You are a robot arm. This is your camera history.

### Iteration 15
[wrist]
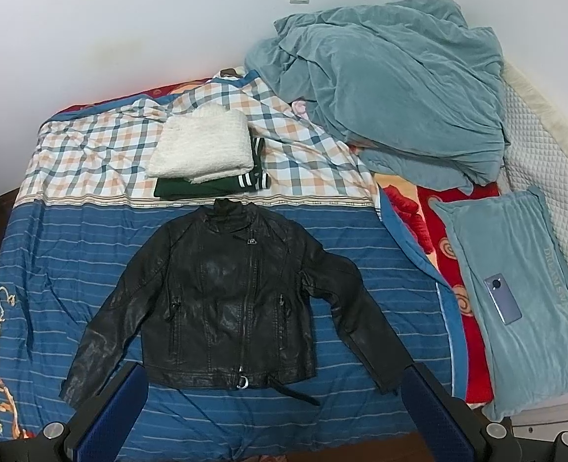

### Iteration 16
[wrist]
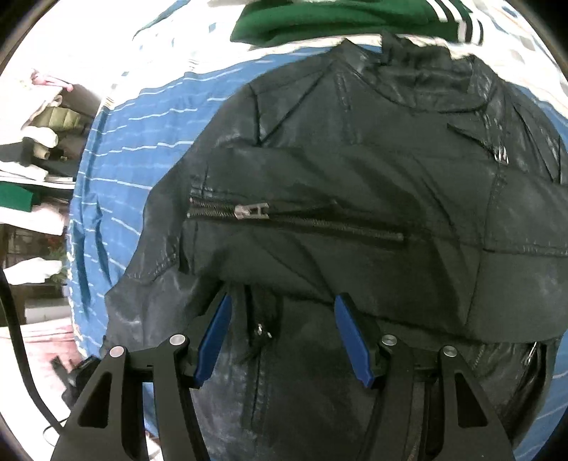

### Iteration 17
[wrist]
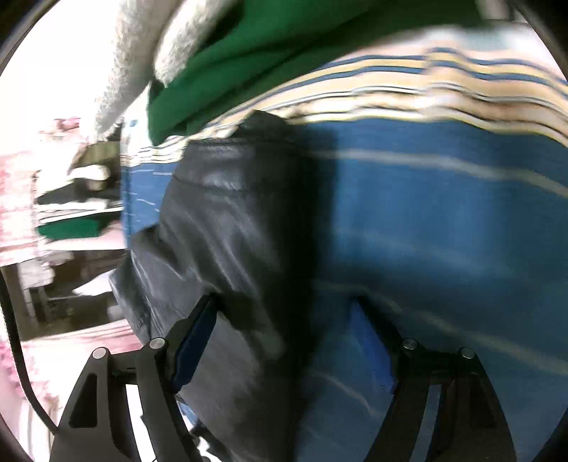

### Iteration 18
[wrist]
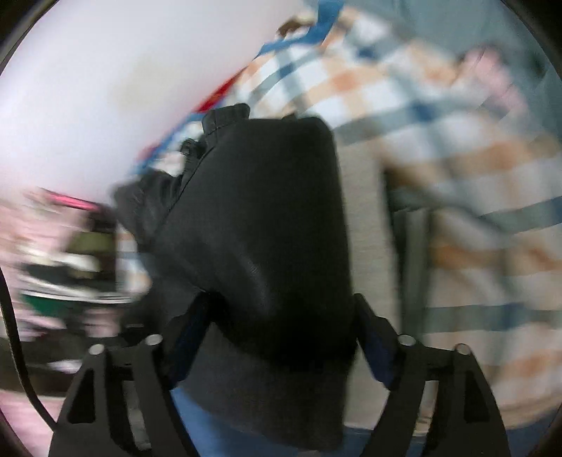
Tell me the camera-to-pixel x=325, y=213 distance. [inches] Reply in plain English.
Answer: The distance from the camera to pixel x=325, y=213 is 3.5 inches.
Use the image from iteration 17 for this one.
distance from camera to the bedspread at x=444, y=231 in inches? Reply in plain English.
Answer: The z-distance from the camera to the bedspread at x=444, y=231 is 2.8 inches.
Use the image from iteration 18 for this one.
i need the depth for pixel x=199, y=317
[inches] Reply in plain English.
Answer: Pixel x=199, y=317 has a depth from the camera of 3.4 inches.
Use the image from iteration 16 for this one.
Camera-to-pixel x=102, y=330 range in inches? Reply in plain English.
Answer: Looking through the camera, pixel x=102, y=330 is about 12.4 inches away.
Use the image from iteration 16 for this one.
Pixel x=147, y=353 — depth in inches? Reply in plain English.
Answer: From where the picture was taken, pixel x=147, y=353 is about 2.5 inches away.
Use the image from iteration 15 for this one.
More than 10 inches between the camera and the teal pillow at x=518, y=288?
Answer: yes
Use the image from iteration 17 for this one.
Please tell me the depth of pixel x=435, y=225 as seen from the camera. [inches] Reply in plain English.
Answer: The distance from the camera to pixel x=435, y=225 is 2.9 inches.
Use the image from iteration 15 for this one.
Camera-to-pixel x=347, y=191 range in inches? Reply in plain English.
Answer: Seen from the camera, pixel x=347, y=191 lies at a depth of 33.4 inches.
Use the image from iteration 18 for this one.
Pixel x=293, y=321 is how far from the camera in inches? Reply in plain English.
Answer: Pixel x=293, y=321 lies at roughly 3.3 inches from the camera.
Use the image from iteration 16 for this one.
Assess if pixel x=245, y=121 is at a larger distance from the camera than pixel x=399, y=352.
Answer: yes
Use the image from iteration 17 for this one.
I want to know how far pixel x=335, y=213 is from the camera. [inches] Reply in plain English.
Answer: Relative to the camera, pixel x=335, y=213 sits at a depth of 4.2 inches.
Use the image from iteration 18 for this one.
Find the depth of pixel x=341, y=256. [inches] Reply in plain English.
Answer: Along the camera's viewing axis, pixel x=341, y=256 is 3.5 inches out.
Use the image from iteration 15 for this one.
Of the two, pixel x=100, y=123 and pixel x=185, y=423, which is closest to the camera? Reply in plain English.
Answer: Out of pixel x=100, y=123 and pixel x=185, y=423, closest to the camera is pixel x=185, y=423.
